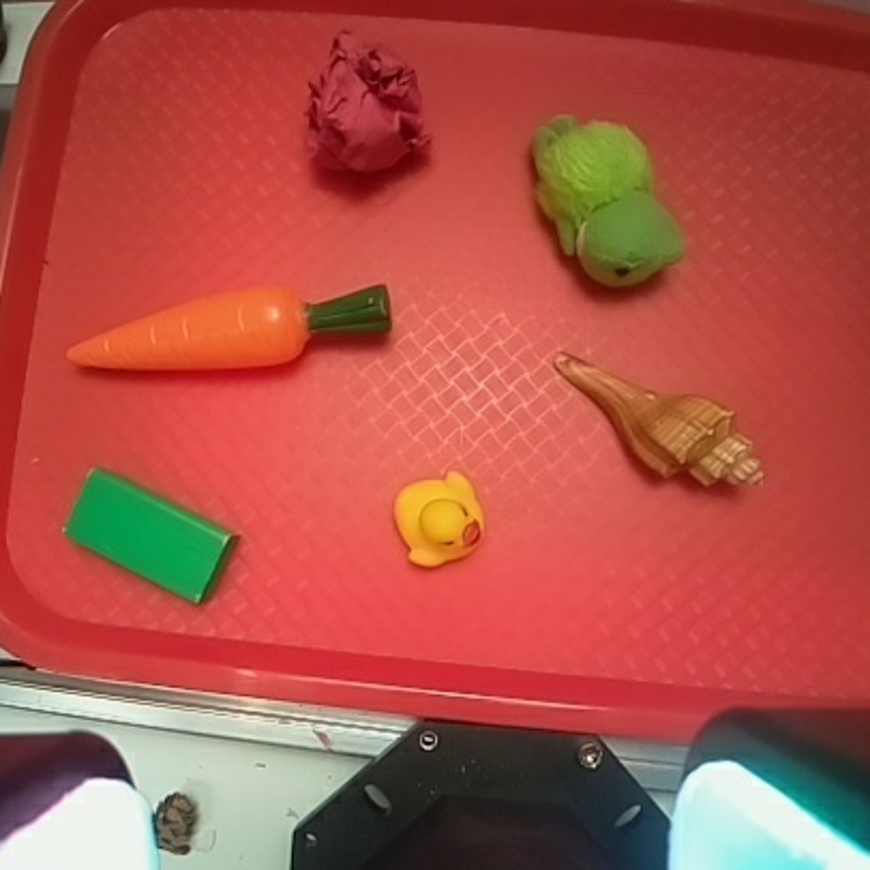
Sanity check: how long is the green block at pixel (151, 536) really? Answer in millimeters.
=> 63 mm
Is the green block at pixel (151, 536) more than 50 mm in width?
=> no
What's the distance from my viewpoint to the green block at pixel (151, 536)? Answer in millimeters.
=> 270 mm
